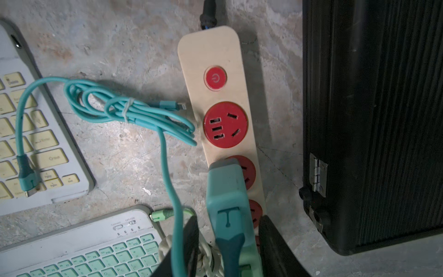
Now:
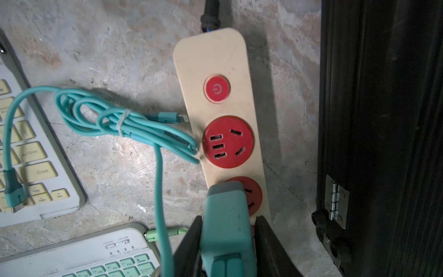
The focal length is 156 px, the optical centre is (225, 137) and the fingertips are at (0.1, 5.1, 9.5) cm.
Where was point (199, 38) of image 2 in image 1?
[199, 34]
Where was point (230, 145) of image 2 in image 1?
[227, 127]
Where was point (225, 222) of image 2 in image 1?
[224, 186]
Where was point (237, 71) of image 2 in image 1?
[233, 63]
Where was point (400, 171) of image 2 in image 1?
[364, 142]
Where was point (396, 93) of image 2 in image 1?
[357, 78]
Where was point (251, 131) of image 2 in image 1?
[245, 115]
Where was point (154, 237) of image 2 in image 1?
[159, 217]
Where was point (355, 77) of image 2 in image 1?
[329, 68]
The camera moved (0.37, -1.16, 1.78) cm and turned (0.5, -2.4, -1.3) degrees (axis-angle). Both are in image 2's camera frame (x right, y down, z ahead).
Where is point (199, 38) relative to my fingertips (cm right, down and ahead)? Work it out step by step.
Same point in image 1: (199, 34)
Lens distortion: small
With the camera's turn undone = (199, 34) rotated by (-0.5, 2.4, 1.3) degrees = (208, 36)
Disparity in x = 208 − 199 = 9 px, too small to triangulate
Depth ≈ 9.6 cm
Right of the camera ≈ -1.6 cm
Down from the camera ≈ -5.6 cm
Offset = (right, down, depth) − fingertips = (-1.6, -5.6, 9.6) − (0.1, 5.1, 9.5) = (-1.7, -10.7, 0.1) cm
If I closed now, would that point be between the fingertips? no
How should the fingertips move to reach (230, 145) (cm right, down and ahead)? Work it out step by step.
Same point in image 1: (227, 127)
Lens distortion: small, but non-square pixels can throw off triangulation
Depth ≈ 11.1 cm
Right of the camera = (x − centre x) × depth / focal length = (230 − 225) × 11.1 / 156 = 0.4 cm
Down from the camera = (y − centre y) × depth / focal length = (145 − 137) × 11.1 / 156 = 0.6 cm
Offset = (right, down, depth) − fingertips = (0.4, 0.6, 11.1) − (0.1, 5.1, 9.5) = (0.3, -4.5, 1.6) cm
If I closed now, would that point be between the fingertips? no
